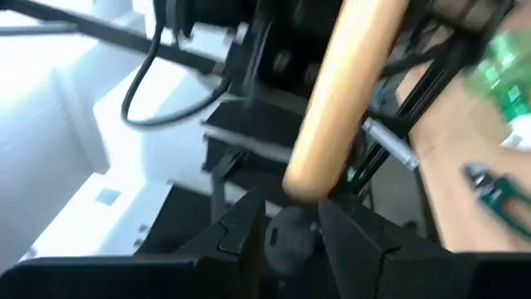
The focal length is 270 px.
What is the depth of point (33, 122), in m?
2.556
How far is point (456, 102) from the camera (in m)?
0.519
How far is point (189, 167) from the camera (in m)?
3.559
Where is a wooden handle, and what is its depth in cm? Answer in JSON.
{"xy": [344, 91], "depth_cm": 8.1}
